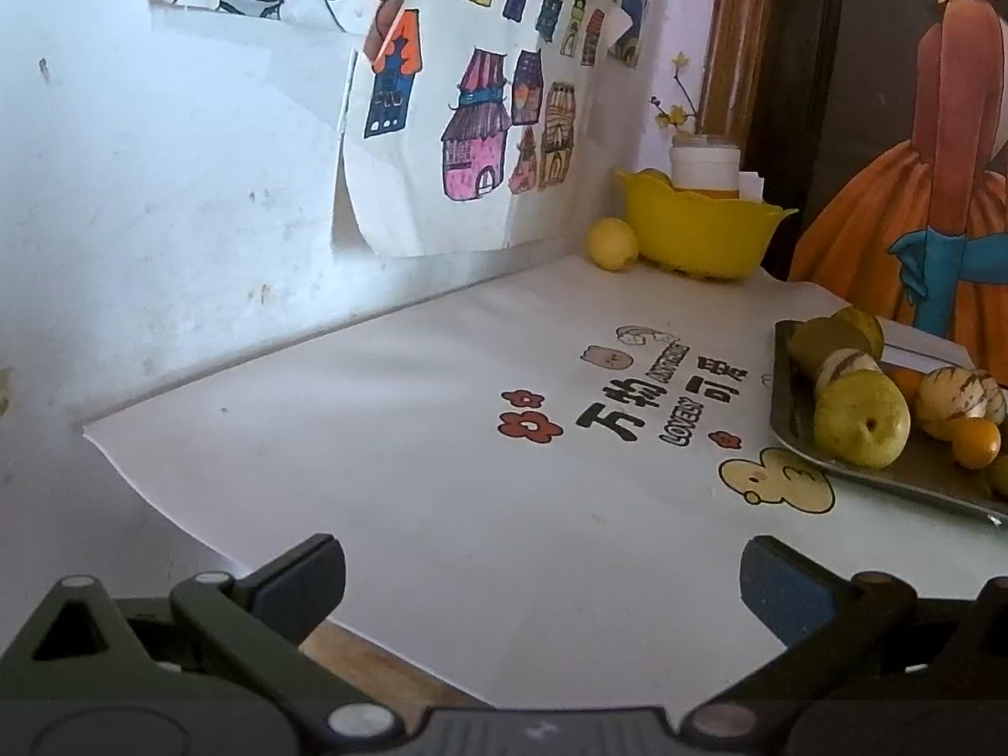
Would a robot be mistaken if it reported that the yellow fruit at (613, 246) appears left of the orange at (975, 438) in the camera image?
no

If columns are counted from the image's left edge, is the yellow fruit at (613, 246)'s column number minus the orange at (975, 438)'s negative or positive?
negative

